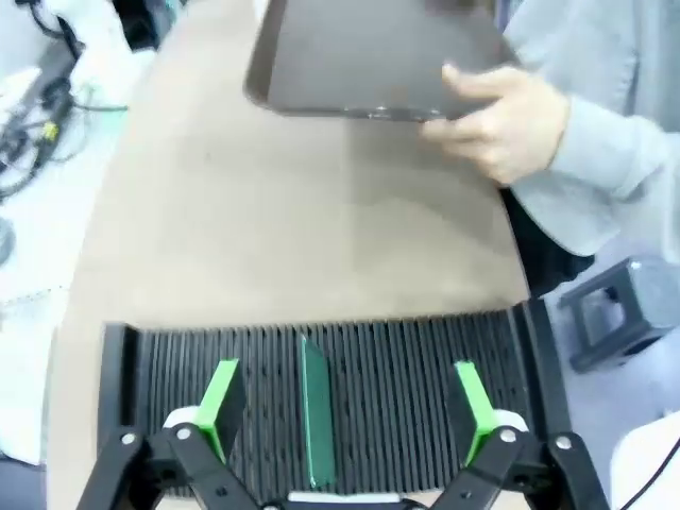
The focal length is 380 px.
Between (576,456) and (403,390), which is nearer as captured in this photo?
(576,456)

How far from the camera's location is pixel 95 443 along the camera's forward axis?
0.34 meters

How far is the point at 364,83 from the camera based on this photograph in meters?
0.34

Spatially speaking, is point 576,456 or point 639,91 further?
point 639,91

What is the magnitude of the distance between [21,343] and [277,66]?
62.1cm

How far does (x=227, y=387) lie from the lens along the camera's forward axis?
0.379ft

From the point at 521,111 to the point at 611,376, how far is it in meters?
1.41

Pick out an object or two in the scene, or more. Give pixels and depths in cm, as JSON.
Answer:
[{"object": "PCB", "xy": [313, 412], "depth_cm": 30.4}, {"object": "rack", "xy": [404, 383], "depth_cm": 36.8}]

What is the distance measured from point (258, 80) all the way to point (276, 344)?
0.850 ft

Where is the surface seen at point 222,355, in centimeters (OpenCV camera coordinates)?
(-12.2, 9.5, 37.7)

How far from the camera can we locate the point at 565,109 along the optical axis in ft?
0.86

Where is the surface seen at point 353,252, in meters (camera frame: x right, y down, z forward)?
(0.016, -0.014, 0.458)

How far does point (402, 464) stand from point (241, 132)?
19.67 inches

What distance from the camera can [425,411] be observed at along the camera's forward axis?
0.35 m

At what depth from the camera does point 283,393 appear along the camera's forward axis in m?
0.36

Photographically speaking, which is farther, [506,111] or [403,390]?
[403,390]

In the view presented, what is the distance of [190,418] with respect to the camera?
0.10m

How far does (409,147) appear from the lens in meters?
0.54
